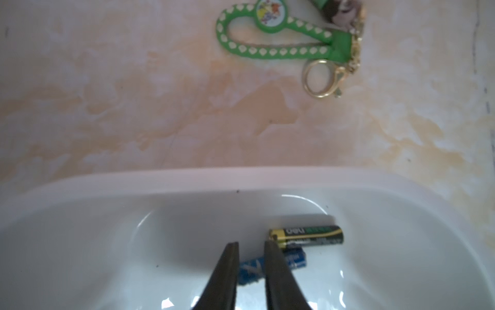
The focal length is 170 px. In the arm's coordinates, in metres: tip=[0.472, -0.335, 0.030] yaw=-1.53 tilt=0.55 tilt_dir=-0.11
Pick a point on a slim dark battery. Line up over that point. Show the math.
Slim dark battery: at (296, 237)
Going straight down, the gripper lands at: (248, 243)
Error right in the picture ≈ 0.029 m
Error up in the picture ≈ 0.004 m
Picture right, in the arm's axes = (cos(yaw), sin(yaw)) = (cos(-1.53), sin(-1.53)) = (0.041, -0.999)
Picture up, in the arm's axes = (-sin(yaw), cos(yaw)) = (0.999, 0.041)
Move = error right * picture right + error up * picture up = 0.029 * (0.041, -0.999) + 0.004 * (0.999, 0.041) = (0.005, -0.029) m
Target = tip + move = (0.472, -0.335) + (0.005, -0.029) = (0.477, -0.364) m
Distance to move = sqrt(0.005^2 + (-0.029)^2) = 0.029 m
Lined up before moving (within 0.02 m)? 0.029 >= 0.02, so no
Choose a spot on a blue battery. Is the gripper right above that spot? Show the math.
Blue battery: at (251, 268)
Going straight down, the gripper lands at: (248, 243)
Error right in the picture ≈ 0.002 m
Error up in the picture ≈ -0.012 m
Picture right, in the arm's axes = (cos(yaw), sin(yaw)) = (cos(-1.53), sin(-1.53)) = (0.041, -0.999)
Picture up, in the arm's axes = (-sin(yaw), cos(yaw)) = (0.999, 0.041)
Move = error right * picture right + error up * picture up = 0.002 * (0.041, -0.999) + (-0.012) * (0.999, 0.041) = (-0.012, -0.002) m
Target = tip + move = (0.472, -0.335) + (-0.012, -0.002) = (0.460, -0.337) m
Distance to move = sqrt((-0.012)^2 + (-0.002)^2) = 0.012 m
Lined up (within 0.02 m)? 0.012 < 0.02, so yes
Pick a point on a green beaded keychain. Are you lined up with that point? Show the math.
Green beaded keychain: at (337, 52)
Going straight down, the gripper lands at: (248, 243)
Error right in the picture ≈ 0.059 m
Error up in the picture ≈ 0.113 m
Picture right, in the arm's axes = (cos(yaw), sin(yaw)) = (cos(-1.53), sin(-1.53)) = (0.041, -0.999)
Picture up, in the arm's axes = (-sin(yaw), cos(yaw)) = (0.999, 0.041)
Move = error right * picture right + error up * picture up = 0.059 * (0.041, -0.999) + 0.113 * (0.999, 0.041) = (0.115, -0.054) m
Target = tip + move = (0.472, -0.335) + (0.115, -0.054) = (0.587, -0.389) m
Distance to move = sqrt(0.115^2 + (-0.054)^2) = 0.127 m
Lined up (within 0.02 m)? 0.127 >= 0.02, so no
